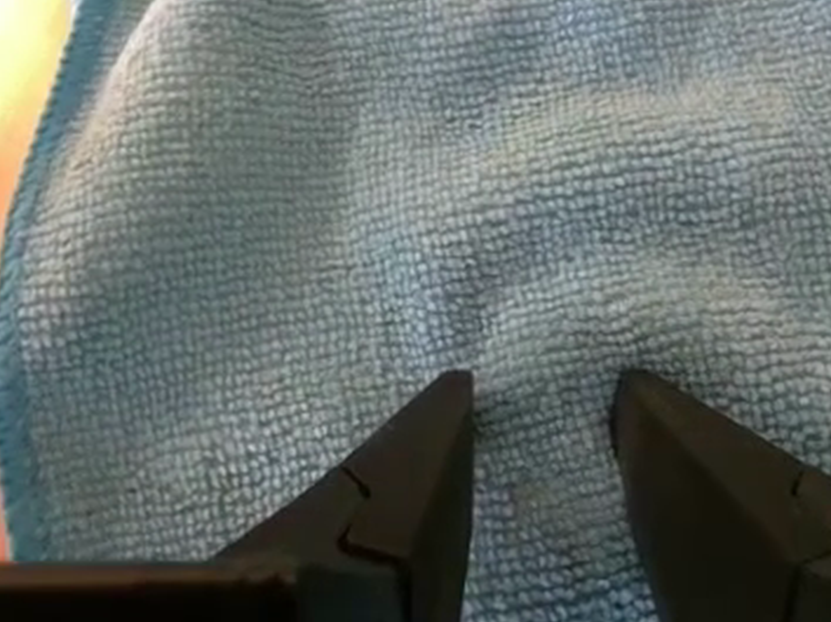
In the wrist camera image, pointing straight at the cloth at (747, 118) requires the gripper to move up.
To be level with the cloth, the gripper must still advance 1.5 cm.
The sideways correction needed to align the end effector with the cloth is 2.7 cm to the right.
